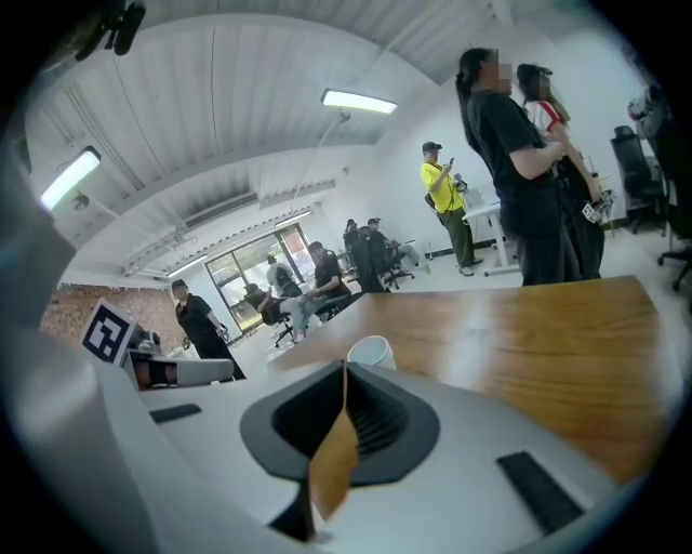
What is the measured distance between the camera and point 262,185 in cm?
287.3

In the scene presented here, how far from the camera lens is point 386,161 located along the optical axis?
295.2cm

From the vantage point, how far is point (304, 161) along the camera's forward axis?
282.9cm

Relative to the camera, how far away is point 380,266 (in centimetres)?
258.7

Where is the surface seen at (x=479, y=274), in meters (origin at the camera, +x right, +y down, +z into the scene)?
(1.704, -0.012, 1.734)

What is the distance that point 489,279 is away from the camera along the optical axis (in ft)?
5.013

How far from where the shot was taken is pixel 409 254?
114.93 inches

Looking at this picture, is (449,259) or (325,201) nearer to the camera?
(449,259)

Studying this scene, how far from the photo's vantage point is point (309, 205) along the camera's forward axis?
16.652 ft

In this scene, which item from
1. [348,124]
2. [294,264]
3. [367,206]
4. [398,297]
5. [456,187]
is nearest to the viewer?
[398,297]

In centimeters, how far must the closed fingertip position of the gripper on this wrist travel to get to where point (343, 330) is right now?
52.7

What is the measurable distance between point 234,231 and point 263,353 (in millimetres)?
3490

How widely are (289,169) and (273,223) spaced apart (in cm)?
229.0

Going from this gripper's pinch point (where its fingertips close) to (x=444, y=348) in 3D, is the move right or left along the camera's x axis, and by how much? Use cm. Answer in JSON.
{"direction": "right", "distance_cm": 21.9}

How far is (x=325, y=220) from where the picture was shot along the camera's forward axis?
210.36 inches

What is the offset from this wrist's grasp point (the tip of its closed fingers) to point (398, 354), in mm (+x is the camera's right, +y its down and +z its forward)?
(133, 137, 252)

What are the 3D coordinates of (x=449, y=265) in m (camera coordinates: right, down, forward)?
(1.726, -0.161, 2.447)

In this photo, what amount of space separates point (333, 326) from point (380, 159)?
3666mm

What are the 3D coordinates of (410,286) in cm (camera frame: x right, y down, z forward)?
(103.4, 17.5, 250.1)

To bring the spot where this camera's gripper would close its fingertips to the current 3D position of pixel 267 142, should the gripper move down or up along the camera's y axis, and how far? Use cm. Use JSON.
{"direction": "up", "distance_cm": 199.6}

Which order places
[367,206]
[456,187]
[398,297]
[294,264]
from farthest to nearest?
[294,264] → [367,206] → [456,187] → [398,297]

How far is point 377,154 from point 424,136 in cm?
110.7

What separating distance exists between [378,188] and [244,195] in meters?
2.797

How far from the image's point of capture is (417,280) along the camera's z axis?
100.15 inches

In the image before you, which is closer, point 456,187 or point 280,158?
point 456,187

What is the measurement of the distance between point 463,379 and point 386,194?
3.784m

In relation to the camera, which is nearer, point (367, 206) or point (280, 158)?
point (280, 158)
